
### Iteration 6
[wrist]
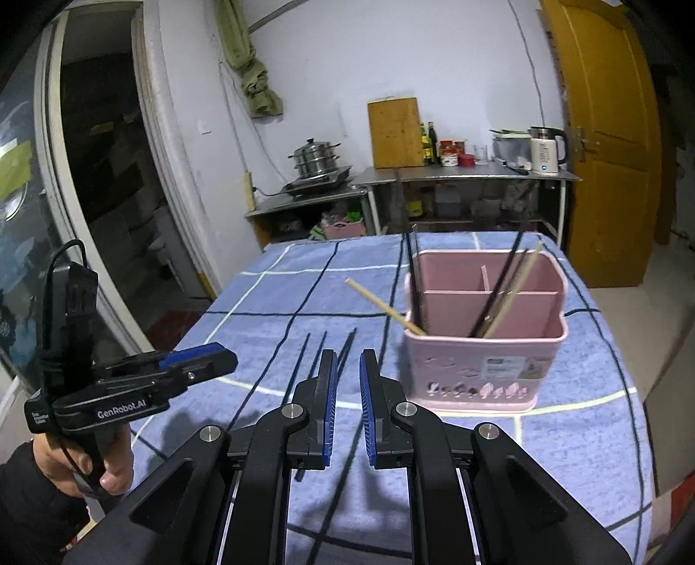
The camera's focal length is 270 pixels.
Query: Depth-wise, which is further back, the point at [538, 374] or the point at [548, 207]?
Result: The point at [548, 207]

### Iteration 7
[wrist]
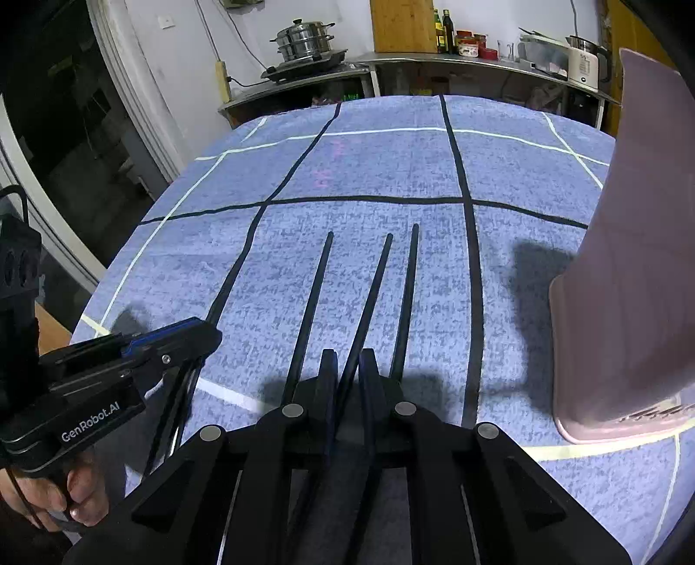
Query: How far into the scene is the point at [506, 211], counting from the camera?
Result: 158 millimeters

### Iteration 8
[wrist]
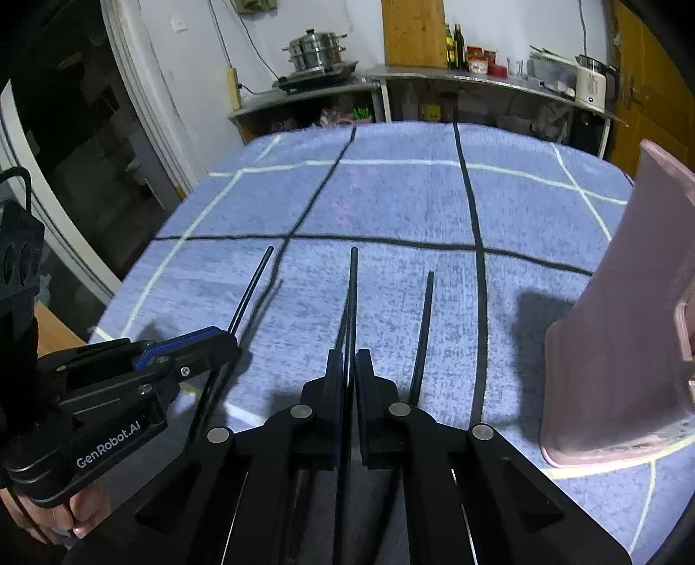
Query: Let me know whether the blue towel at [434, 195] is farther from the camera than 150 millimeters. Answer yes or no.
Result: Yes
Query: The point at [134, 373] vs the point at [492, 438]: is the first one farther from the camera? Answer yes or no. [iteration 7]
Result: Yes
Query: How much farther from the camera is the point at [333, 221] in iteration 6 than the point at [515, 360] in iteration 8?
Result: 1277 millimeters
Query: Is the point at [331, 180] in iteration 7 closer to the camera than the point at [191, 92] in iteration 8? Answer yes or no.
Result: Yes
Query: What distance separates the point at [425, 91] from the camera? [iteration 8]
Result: 999 millimeters
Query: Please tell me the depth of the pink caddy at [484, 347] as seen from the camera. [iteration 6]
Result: 190 millimeters
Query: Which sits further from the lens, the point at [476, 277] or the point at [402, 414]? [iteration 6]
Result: The point at [476, 277]
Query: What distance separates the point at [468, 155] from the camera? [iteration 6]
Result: 1273 millimeters
